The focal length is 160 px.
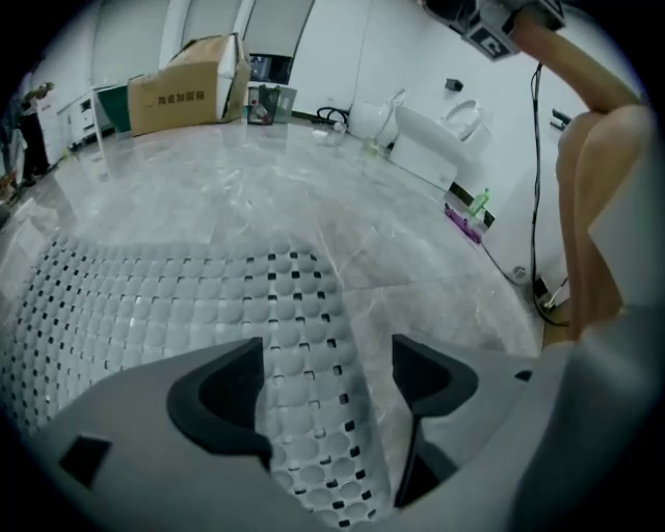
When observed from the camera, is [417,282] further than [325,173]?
No

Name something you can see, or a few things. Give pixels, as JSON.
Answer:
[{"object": "cardboard box", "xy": [188, 84]}]

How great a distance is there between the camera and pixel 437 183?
1055 mm

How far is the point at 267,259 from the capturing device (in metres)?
0.197

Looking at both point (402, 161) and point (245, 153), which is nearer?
point (245, 153)

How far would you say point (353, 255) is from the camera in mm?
258

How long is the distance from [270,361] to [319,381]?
50 mm

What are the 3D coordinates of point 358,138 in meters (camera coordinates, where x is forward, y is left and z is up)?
(1.565, -0.317, 1.501)

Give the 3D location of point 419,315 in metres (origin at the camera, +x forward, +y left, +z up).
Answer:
(0.217, -0.133, -0.078)

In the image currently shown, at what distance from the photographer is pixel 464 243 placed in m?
0.480

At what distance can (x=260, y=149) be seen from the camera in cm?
48.2

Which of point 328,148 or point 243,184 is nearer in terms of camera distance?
point 243,184

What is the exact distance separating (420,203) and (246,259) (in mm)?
654

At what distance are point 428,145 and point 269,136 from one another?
3.399 ft

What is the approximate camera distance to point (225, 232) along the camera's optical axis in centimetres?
21.2

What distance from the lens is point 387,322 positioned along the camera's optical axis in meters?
0.196

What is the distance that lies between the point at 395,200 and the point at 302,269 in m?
0.445

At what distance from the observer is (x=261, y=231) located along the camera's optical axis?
234 mm
